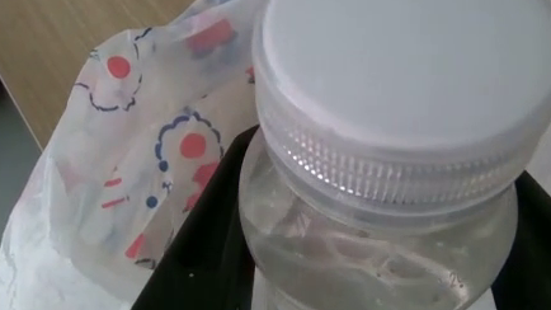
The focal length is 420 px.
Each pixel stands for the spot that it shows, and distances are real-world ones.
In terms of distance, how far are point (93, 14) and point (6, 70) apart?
0.079 m

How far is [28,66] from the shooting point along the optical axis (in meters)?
0.347

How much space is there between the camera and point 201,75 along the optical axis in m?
0.247

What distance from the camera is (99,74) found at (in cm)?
20.3

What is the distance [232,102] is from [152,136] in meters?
0.056

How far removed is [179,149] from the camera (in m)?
0.264

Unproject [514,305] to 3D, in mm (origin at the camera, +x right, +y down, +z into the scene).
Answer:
(49, 31, 80)

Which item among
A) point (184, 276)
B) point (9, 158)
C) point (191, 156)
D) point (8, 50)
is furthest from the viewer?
point (9, 158)

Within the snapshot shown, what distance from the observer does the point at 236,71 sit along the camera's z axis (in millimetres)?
259

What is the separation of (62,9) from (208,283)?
0.367 meters

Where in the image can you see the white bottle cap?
[413, 41]

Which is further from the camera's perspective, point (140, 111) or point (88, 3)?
point (88, 3)

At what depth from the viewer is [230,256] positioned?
83 millimetres

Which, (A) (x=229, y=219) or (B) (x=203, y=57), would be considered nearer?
(A) (x=229, y=219)

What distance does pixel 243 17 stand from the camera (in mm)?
237

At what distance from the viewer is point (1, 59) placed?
358 mm

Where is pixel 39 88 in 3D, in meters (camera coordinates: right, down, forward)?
(-0.176, -0.050, 0.334)
